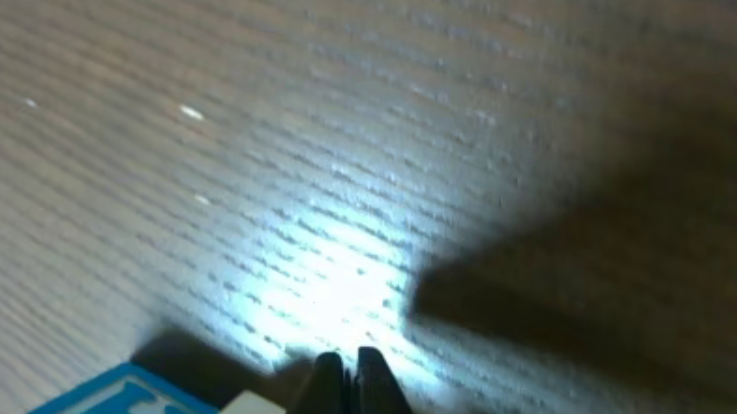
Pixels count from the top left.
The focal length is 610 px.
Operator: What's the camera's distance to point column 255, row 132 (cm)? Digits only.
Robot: 11.8
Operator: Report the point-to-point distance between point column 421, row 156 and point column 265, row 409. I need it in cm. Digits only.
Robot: 5.8
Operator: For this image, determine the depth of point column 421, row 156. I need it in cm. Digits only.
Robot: 10.8
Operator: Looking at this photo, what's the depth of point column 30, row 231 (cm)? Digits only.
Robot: 14.0
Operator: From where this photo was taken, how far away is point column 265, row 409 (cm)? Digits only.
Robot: 12.0
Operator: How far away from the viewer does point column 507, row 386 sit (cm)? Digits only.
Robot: 10.9
